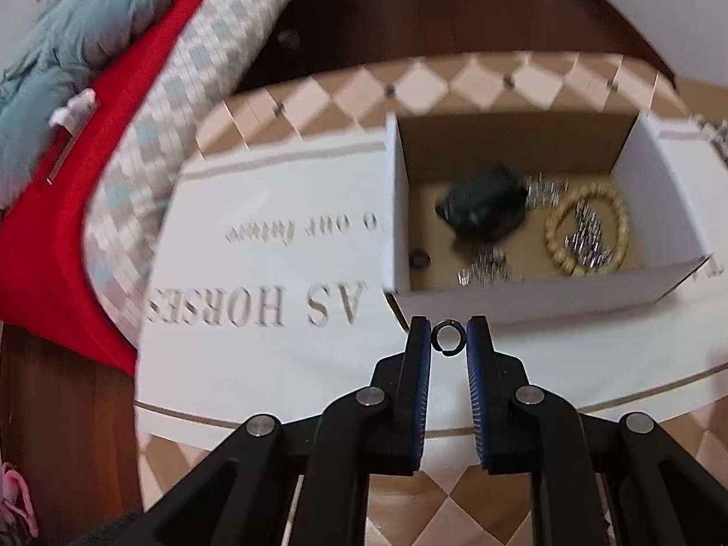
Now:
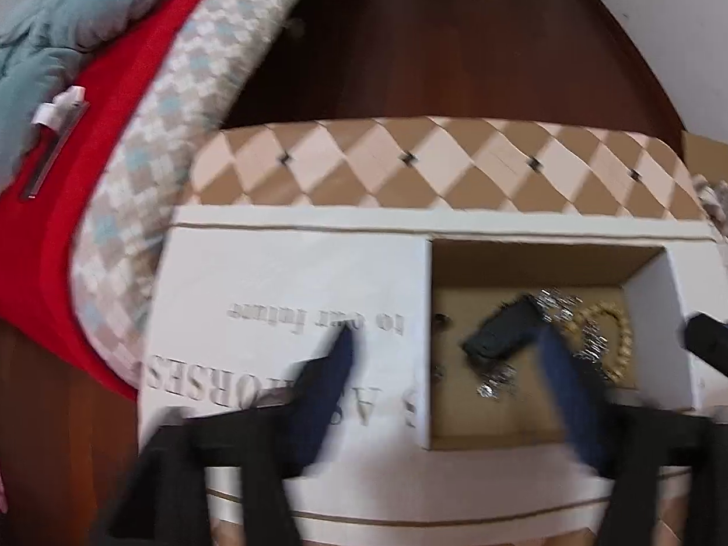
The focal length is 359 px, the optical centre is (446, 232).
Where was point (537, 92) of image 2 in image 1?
hidden
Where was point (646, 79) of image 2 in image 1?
[636, 43]
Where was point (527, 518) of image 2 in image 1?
hidden
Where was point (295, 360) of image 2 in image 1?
[285, 267]
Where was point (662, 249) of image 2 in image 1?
[638, 113]
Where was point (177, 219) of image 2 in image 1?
[183, 172]
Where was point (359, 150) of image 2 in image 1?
[344, 91]
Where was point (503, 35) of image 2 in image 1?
[491, 20]
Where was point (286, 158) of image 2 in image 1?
[280, 107]
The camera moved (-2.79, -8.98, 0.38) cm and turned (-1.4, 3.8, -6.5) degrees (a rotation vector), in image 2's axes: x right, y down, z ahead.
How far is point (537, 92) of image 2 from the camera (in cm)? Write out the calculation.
Same point in image 1: hidden, so can't triangulate
Depth ~ 110.5 cm
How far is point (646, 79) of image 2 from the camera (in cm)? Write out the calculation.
Same point in image 1: (636, 43)
Lens distortion: too large to triangulate
Depth ~ 118.8 cm
